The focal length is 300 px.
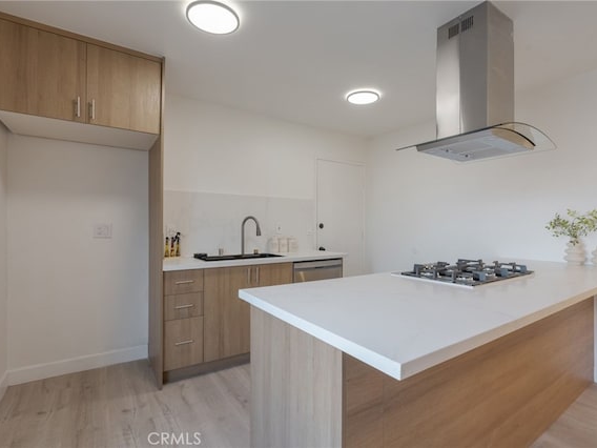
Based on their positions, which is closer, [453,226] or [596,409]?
[596,409]

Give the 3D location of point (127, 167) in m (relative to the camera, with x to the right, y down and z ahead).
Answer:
(-1.49, -0.49, 2.63)

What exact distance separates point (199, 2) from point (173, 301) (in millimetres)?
1931

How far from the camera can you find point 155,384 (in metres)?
2.25

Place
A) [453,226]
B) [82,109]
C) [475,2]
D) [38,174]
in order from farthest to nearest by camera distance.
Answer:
[453,226] → [38,174] → [82,109] → [475,2]

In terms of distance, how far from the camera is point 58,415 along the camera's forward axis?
6.10ft

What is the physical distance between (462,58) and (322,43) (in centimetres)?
88

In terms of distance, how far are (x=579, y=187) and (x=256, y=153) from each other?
2893 mm

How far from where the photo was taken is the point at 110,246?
258cm

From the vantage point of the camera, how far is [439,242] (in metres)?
3.39

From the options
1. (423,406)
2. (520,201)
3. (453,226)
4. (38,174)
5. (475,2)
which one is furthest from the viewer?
(453,226)

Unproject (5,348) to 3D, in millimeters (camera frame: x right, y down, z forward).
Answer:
(-2112, 898, 2180)

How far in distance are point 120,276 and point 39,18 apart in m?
1.86

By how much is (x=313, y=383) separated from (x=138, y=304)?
2.24 m

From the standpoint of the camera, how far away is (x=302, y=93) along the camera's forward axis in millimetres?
2804

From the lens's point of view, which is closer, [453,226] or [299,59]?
[299,59]

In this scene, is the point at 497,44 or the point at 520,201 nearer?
the point at 497,44

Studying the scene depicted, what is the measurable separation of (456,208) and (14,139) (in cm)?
393

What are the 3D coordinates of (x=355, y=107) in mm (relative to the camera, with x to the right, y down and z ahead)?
(599, -1215, 3160)

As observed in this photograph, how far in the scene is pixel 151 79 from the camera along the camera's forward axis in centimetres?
220

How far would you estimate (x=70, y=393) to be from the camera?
2102 mm

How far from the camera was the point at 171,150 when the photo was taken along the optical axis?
281 centimetres

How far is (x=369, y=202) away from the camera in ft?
13.9
